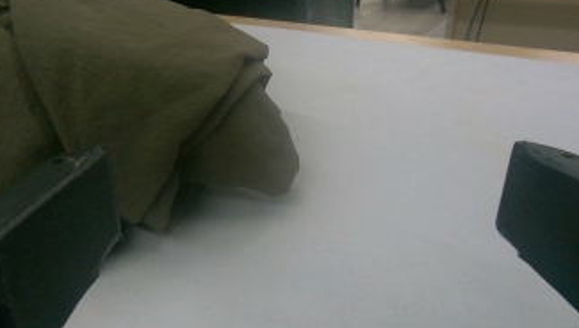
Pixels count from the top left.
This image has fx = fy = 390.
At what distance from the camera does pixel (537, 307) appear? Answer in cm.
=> 15.3
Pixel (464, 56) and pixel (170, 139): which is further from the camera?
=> pixel (464, 56)
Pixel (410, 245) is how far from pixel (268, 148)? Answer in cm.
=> 8.2
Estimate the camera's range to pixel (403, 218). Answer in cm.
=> 20.0
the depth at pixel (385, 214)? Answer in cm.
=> 20.3
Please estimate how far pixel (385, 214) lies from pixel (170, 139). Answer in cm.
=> 11.4
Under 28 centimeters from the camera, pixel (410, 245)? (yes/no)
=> Yes.
